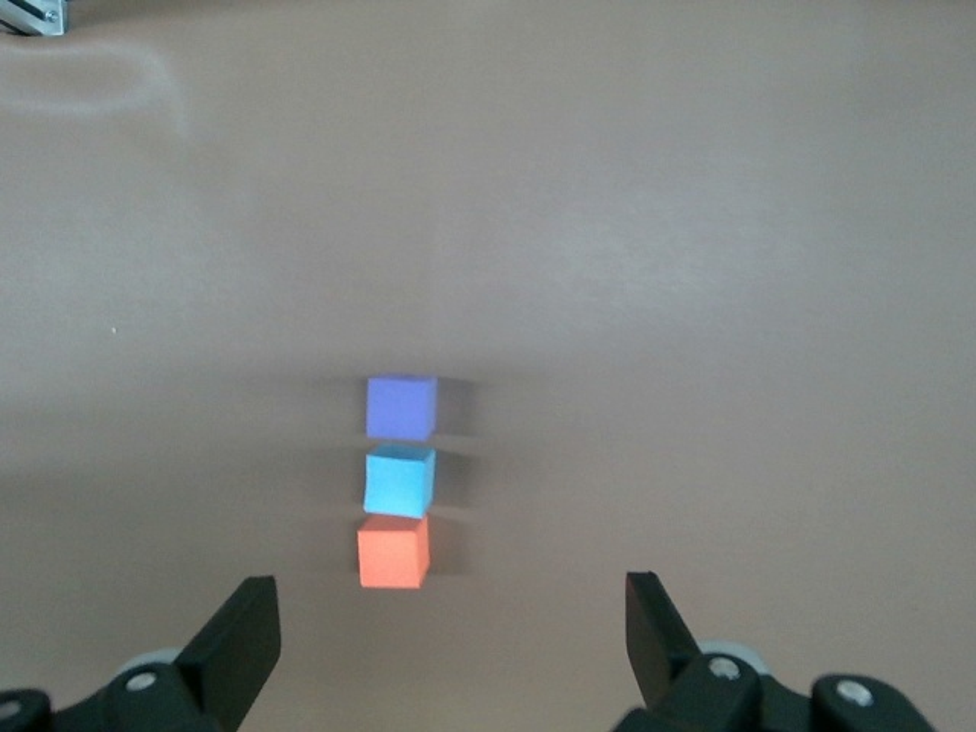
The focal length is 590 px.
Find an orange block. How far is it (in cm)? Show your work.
Location: (394, 542)
Opposite edges: (393, 517), (393, 587)
Span in pixels = 587 - 517 = 70 px
Actual span ≈ 7.2 cm
Distance from the camera = focal length * actual span / span in pixels = 590 * 7.2 / 70 = 60.7 cm
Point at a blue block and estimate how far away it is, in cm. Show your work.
Location: (401, 403)
Opposite edges: (368, 406), (435, 409)
Span in pixels = sqrt((435 - 368)^2 + (409 - 406)^2) = 67 px
Actual span ≈ 6.8 cm
Distance from the camera = focal length * actual span / span in pixels = 590 * 6.8 / 67 = 59.9 cm
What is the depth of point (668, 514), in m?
0.648
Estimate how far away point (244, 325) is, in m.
0.668
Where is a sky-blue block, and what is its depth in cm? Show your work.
Location: (398, 468)
Opposite edges: (366, 478), (433, 483)
Span in pixels = sqrt((433 - 366)^2 + (483 - 478)^2) = 67 px
Actual span ≈ 7.0 cm
Distance from the camera = focal length * actual span / span in pixels = 590 * 7.0 / 67 = 61.6 cm
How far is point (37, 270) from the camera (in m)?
0.683
